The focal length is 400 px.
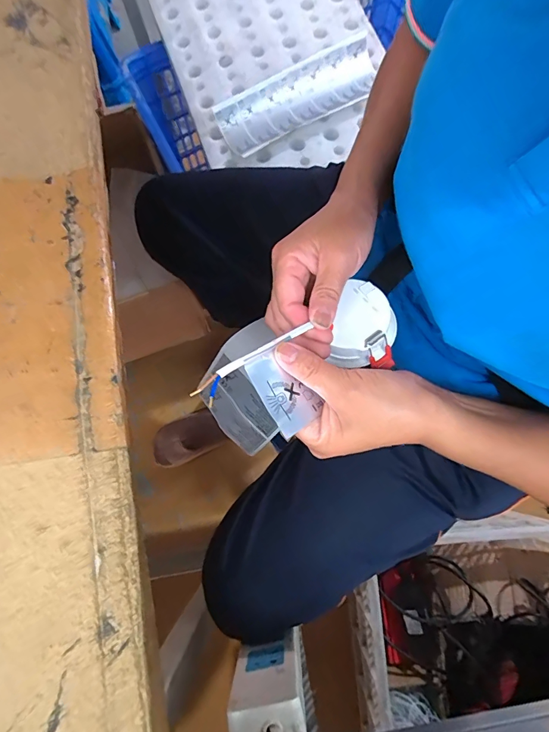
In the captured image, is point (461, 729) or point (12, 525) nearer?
point (12, 525)

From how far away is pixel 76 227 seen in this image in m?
0.281

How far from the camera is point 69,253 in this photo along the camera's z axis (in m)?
0.278

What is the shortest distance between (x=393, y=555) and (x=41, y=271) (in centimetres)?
38.7

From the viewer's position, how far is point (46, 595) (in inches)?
9.13

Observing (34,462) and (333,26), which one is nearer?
(34,462)

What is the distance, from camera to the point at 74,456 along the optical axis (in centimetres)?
24.6

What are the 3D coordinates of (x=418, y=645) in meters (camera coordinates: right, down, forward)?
(0.271, 0.528, 0.747)

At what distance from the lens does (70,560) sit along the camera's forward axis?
0.236 meters

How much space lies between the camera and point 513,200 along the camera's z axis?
210mm

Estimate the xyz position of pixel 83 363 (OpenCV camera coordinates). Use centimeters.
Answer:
(-12.4, -0.2, 25.8)

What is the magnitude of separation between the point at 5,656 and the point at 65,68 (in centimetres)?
40.8

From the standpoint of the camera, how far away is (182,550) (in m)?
0.903

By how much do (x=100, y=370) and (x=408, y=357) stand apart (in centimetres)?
23.9

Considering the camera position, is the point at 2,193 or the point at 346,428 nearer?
the point at 346,428

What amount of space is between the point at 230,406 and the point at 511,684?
74.9 centimetres

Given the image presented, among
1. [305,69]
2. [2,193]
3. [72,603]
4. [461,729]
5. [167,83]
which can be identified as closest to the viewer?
[72,603]

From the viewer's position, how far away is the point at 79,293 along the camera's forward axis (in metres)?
0.271

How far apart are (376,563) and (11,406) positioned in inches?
13.13

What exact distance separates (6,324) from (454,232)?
0.296 metres

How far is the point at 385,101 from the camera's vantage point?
32.2cm

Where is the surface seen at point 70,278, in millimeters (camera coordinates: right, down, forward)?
(-141, -61, 273)

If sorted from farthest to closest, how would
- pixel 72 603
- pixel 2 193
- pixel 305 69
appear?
pixel 305 69 → pixel 2 193 → pixel 72 603
